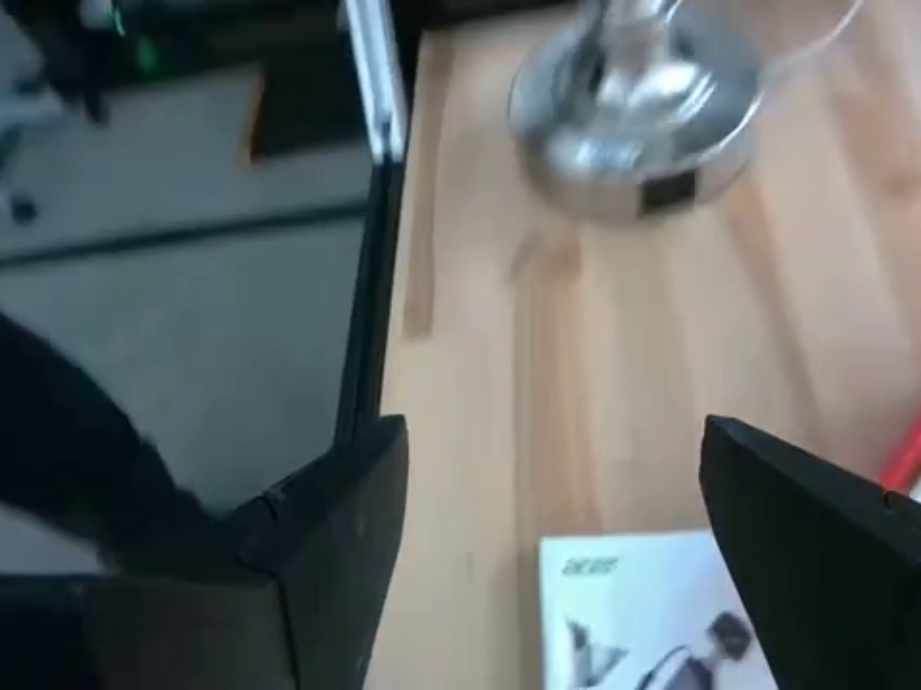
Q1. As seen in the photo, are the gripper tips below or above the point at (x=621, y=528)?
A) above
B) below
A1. A

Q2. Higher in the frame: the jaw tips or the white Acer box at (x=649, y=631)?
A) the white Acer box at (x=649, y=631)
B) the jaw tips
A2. B

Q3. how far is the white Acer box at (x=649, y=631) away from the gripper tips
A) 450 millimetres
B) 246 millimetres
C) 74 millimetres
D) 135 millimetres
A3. D

